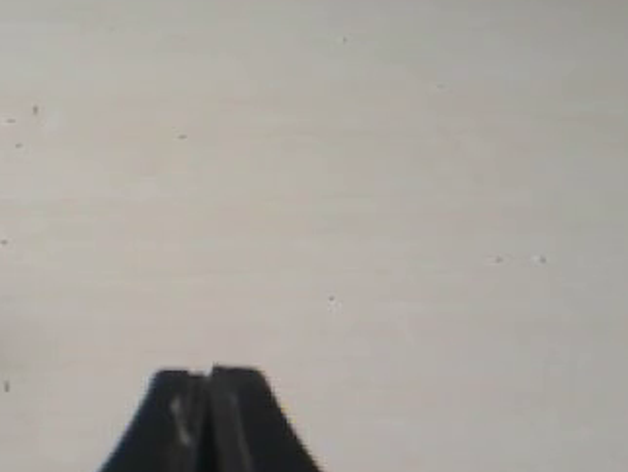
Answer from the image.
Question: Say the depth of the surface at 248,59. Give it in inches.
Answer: 22.1 in

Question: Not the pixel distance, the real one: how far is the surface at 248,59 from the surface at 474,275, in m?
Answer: 0.214 m

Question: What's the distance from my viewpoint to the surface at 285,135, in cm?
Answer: 49.9 cm

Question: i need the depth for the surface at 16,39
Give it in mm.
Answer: 556 mm

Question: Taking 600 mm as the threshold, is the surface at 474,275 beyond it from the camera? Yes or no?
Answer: no

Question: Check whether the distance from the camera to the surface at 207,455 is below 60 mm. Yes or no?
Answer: no

